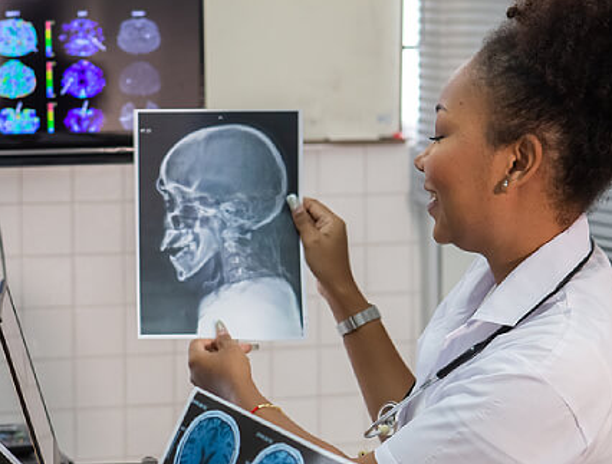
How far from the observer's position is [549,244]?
1831 mm

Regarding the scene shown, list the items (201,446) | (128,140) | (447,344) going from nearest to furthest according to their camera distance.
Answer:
(201,446)
(447,344)
(128,140)

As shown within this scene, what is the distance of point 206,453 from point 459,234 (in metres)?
0.68

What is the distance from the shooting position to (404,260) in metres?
4.07

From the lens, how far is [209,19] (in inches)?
149

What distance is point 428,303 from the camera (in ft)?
13.3

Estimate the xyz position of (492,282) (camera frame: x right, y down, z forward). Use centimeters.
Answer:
(30, 8, 205)

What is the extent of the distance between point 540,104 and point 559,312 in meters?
0.29

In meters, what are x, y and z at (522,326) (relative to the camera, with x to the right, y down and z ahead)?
(0.29, 0.13, 1.75)

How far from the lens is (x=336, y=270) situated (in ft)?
7.05

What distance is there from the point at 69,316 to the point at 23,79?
936 mm

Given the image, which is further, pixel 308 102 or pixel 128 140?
pixel 308 102

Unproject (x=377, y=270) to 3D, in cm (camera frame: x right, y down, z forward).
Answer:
(22, 12, 405)

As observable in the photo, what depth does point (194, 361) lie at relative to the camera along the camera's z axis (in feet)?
6.55

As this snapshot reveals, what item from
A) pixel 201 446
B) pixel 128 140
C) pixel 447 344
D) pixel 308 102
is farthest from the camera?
pixel 308 102

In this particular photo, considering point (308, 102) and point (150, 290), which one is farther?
point (308, 102)

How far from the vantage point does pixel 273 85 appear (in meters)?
3.82

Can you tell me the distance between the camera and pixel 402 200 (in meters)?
4.05

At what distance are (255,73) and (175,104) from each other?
0.69 meters

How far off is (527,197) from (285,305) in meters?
0.50

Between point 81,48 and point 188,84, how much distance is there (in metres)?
0.28

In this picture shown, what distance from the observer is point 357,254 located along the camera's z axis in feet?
13.2
